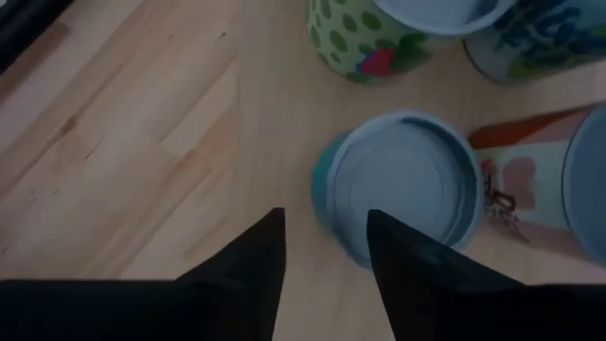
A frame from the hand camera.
Gripper pointing at the blue-topped can at x=545, y=38 with under 5 cm of offset from its axis? Answer yes or no.
No.
I'm trying to aim at the grey-blue lid at x=583, y=176 — tell me the sideways and up/down shift. (Unit: centimetres) Leave out the unit. Count right and down as positive.
(8.4, -1.9)
Robot self-check: advance 2 cm in gripper direction; still short of the blue-topped can at x=545, y=38? Answer yes or no.
Yes.
the depth at the grey-blue lid at x=583, y=176? (Unit: centimetres) Leave out the unit.
10.2
